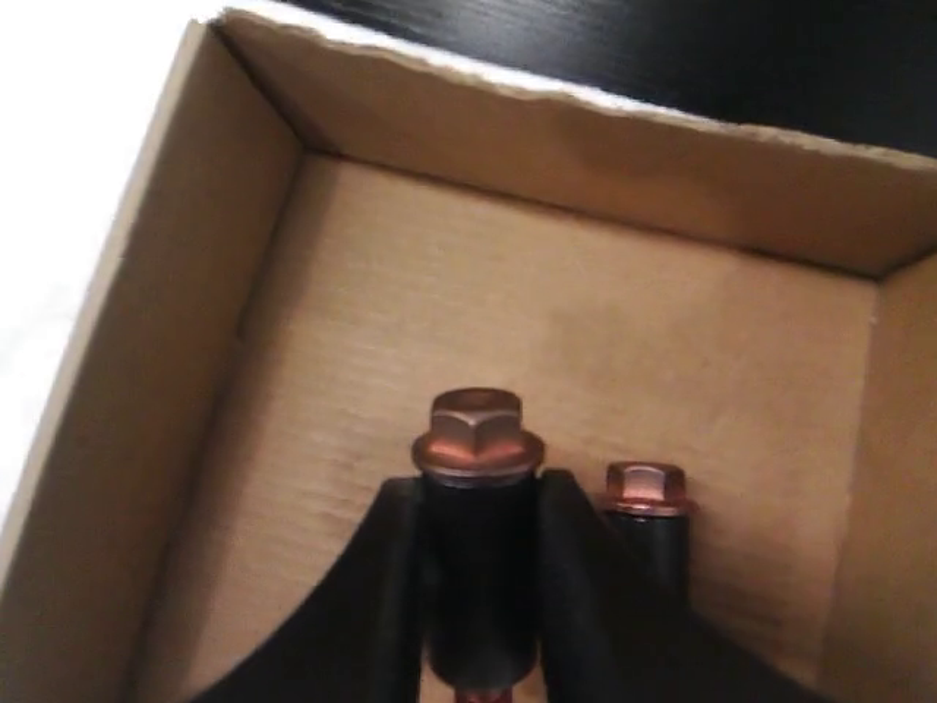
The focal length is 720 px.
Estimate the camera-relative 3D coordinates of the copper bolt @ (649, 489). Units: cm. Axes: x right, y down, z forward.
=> (3.7, 3.6, 15.3)
